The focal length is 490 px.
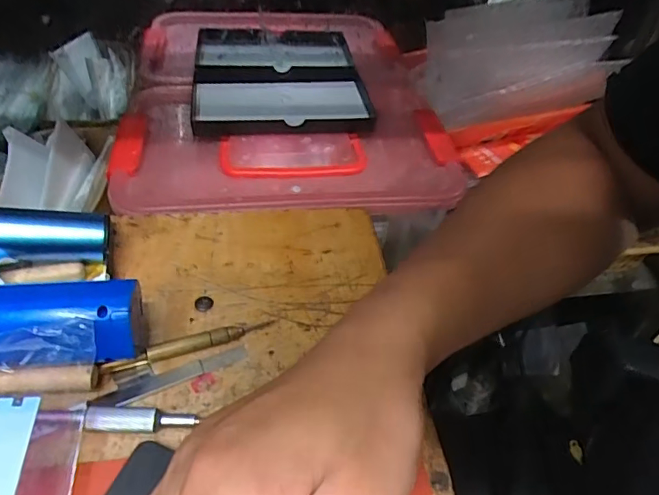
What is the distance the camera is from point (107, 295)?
0.228 meters

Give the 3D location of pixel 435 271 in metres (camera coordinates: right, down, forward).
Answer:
(0.049, 0.011, 0.229)

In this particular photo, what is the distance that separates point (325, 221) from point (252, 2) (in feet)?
1.079

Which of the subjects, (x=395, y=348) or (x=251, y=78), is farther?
(x=251, y=78)

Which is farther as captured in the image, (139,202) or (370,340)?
(139,202)

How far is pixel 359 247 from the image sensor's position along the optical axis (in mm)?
334

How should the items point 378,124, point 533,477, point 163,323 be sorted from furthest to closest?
point 378,124, point 533,477, point 163,323

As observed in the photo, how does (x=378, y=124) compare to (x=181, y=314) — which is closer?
(x=181, y=314)

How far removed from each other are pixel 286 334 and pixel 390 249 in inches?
9.02

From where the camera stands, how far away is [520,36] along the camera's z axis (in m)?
0.477

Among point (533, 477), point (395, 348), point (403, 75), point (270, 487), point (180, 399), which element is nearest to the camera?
point (270, 487)

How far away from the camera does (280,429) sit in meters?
0.161

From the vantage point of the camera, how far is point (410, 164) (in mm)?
465

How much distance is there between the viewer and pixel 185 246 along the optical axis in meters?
0.323

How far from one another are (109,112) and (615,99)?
50.5 cm

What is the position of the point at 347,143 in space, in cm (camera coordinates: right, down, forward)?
(1.7, -9.8, 46.0)

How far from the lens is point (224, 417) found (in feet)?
0.582

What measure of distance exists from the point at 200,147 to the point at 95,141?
0.147 meters

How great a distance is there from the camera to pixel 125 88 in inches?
22.45

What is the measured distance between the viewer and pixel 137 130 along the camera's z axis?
44.4 centimetres

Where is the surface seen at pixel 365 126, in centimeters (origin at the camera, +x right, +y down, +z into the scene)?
(3.4, -11.5, 46.6)

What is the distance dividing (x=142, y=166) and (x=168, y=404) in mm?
240

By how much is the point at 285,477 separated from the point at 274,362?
0.387 ft
